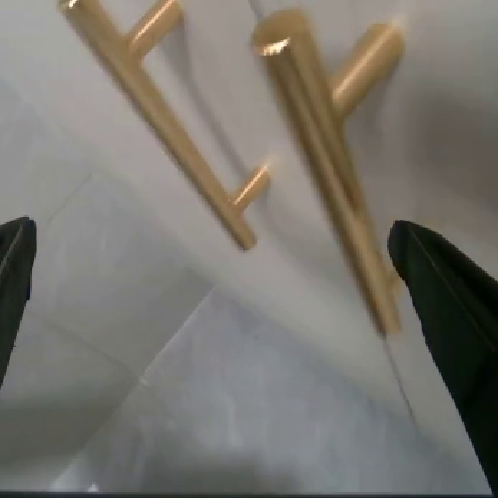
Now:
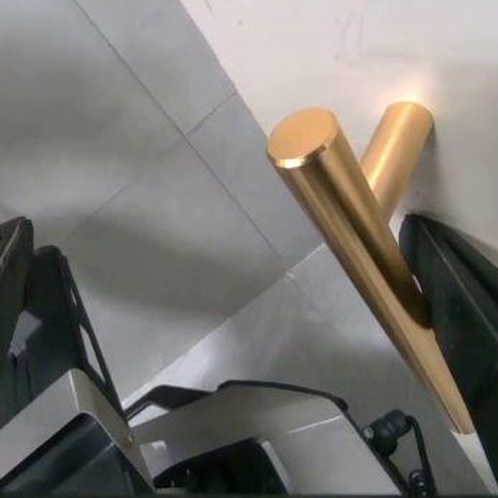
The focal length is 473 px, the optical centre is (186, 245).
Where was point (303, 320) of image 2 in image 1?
[159, 432]
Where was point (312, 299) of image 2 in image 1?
[163, 406]
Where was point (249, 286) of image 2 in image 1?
[98, 412]
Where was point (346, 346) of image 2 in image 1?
[204, 449]
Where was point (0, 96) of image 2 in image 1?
out of view
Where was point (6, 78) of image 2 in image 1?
out of view
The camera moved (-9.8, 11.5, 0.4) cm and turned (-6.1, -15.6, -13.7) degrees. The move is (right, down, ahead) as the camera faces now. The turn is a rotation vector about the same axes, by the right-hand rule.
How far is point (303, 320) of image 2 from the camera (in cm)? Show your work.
Same point in image 1: (159, 432)
Lens distortion: small
Without the rotation = (159, 432) rotated by (6.1, 15.6, 13.7) degrees = (250, 381)
Shift in y = 381 - 320 = 61 px
Pixels from centre = 381 - 245 = 136 px
Depth = (focal length * move down - pixels from centre * move ahead) / shift = (473 * 11.5 - 136 * 0.4) / 61 = (5439.5 - 54.4) / 61 = 5385.1 / 61 = 88.3 cm
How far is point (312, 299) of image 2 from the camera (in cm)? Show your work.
Same point in image 1: (163, 406)
Lens distortion: small
Without the rotation = (163, 406) rotated by (6.1, 15.6, 13.7) degrees = (260, 359)
Shift in y = 359 - 299 = 60 px
Pixels from centre = 359 - 245 = 114 px
Depth = (focal length * move down - pixels from centre * move ahead) / shift = (473 * 11.5 - 114 * 0.4) / 60 = (5439.5 - 45.6) / 60 = 5393.9 / 60 = 89.9 cm
